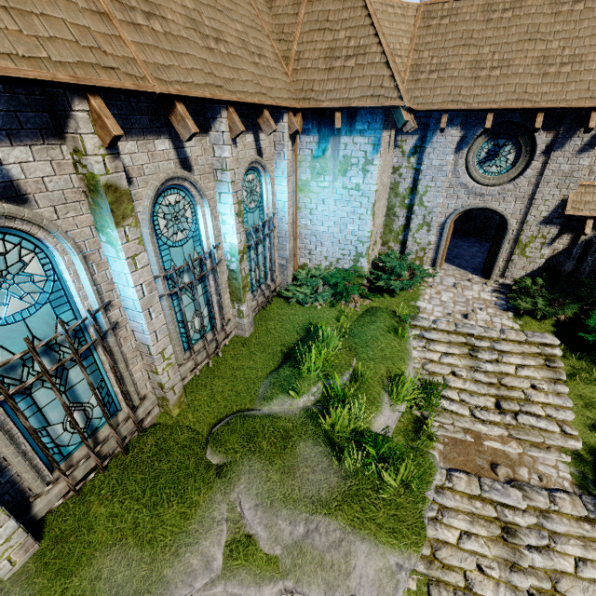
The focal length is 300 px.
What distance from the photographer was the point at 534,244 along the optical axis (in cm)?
1088

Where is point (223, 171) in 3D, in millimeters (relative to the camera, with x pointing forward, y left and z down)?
(6582, 1656, -2787)

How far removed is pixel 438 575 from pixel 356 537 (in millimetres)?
4090

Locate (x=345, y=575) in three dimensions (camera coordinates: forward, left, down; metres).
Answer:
(4.39, -0.69, 4.10)

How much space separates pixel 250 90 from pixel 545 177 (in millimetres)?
9831

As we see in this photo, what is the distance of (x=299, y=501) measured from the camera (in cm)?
481

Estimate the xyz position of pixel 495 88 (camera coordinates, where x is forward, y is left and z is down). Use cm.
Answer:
(937, -622, -660)

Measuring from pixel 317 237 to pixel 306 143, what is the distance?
3.09 m

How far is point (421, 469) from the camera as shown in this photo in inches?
196

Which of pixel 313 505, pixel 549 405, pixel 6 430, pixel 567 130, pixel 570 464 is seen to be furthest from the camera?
pixel 567 130

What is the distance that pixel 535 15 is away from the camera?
919 centimetres

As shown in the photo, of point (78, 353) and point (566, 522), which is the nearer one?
point (78, 353)

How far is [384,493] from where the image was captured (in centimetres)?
488

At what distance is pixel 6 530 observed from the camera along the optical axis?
12.4 feet

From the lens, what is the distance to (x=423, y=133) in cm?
1079

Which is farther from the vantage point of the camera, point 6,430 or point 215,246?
point 215,246

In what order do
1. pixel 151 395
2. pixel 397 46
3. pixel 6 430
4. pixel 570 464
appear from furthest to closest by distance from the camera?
1. pixel 397 46
2. pixel 570 464
3. pixel 151 395
4. pixel 6 430

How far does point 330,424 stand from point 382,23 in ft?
41.2

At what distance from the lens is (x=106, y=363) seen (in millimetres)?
5141

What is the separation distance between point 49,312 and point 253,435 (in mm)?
3997

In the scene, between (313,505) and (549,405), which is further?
(549,405)

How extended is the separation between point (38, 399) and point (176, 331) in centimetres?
251

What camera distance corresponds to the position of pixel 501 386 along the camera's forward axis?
902 centimetres
